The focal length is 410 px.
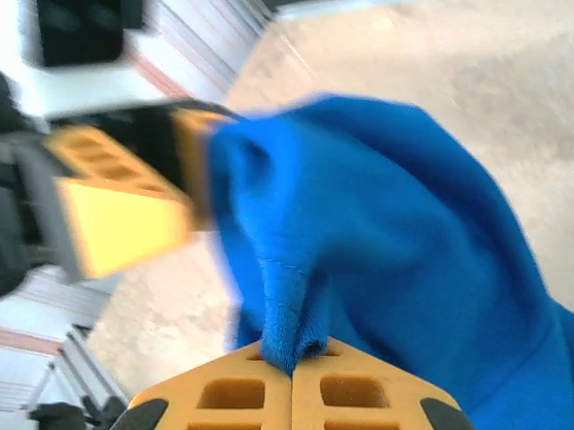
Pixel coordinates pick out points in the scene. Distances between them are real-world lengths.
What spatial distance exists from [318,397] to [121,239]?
0.089 metres

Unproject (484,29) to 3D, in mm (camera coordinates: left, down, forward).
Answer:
(-246, -231, 494)

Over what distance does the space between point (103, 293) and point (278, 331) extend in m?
0.803

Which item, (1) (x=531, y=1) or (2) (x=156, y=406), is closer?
(2) (x=156, y=406)

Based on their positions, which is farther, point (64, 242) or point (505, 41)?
point (505, 41)

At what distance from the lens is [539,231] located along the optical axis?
36.1 cm

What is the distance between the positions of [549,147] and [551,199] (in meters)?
0.056

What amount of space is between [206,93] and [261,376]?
32.58 inches

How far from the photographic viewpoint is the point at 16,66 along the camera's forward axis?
1.991 ft

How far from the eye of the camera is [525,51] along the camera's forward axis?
44.7 cm

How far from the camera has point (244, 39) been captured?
0.858 metres

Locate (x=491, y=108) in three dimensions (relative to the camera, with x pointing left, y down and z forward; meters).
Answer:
(-0.226, -0.117, 0.441)

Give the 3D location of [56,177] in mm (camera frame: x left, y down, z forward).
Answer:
(74, -12, 130)

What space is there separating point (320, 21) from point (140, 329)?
0.603 m

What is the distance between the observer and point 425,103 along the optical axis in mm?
498

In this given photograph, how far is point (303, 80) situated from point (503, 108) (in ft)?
1.088

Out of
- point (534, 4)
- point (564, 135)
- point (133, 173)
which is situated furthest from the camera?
point (534, 4)

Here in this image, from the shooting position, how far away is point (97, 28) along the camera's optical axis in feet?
0.545

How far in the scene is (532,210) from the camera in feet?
1.221

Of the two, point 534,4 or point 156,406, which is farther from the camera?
point 534,4

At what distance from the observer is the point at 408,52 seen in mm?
555

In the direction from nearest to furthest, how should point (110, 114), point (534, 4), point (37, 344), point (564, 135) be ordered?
point (110, 114) → point (564, 135) → point (534, 4) → point (37, 344)

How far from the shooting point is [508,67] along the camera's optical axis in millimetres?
451
